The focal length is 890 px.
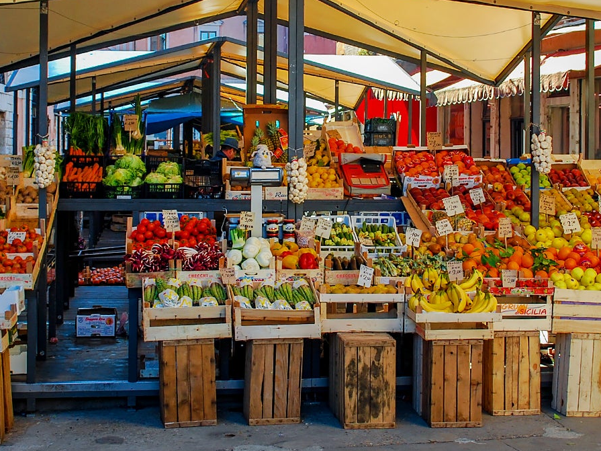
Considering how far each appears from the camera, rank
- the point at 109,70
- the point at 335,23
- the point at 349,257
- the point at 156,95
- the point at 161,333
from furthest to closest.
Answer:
the point at 156,95 → the point at 109,70 → the point at 335,23 → the point at 349,257 → the point at 161,333

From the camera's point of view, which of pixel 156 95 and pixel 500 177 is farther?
pixel 156 95

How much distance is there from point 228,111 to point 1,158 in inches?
746

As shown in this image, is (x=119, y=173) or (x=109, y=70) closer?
(x=119, y=173)

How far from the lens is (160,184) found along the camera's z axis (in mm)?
7701

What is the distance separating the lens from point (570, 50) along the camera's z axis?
16.4 m

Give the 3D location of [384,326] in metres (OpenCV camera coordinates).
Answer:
(0.60, 0.72, 6.39)

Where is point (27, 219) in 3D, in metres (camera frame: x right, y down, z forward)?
(-2.35, -0.05, 7.62)

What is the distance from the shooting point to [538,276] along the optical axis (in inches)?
258

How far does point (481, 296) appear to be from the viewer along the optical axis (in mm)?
6247

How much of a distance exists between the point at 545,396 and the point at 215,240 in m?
2.89

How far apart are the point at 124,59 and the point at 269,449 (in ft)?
34.4

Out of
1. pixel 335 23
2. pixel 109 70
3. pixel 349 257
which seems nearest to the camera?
pixel 349 257

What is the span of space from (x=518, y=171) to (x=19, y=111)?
25.3 m

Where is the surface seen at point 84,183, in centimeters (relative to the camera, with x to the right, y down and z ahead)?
(-190, -37, 777)

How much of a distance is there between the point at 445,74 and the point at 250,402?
14365 millimetres

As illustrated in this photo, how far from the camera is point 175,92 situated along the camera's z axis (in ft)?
80.5

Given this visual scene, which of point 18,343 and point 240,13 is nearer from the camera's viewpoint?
point 18,343

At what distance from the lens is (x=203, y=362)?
604 centimetres

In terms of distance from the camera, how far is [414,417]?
6336 millimetres

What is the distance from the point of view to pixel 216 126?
12.8 meters

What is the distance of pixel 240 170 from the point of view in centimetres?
767

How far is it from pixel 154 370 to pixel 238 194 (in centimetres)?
170
